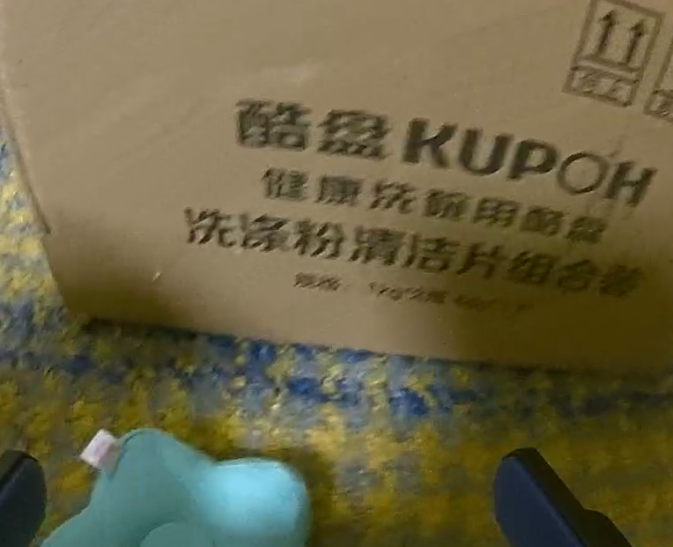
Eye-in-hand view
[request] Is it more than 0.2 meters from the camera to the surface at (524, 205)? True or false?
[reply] False.
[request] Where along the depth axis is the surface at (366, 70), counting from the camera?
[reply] Estimated at 10.7 centimeters.
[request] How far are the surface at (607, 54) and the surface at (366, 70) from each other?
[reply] I'd say 5.2 centimeters.
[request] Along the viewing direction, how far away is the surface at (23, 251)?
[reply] It's 20.4 centimeters away.
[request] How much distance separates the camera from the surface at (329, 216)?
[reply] It's about 13.8 centimeters away.
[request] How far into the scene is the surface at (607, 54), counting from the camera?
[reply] That's 9.8 centimeters.
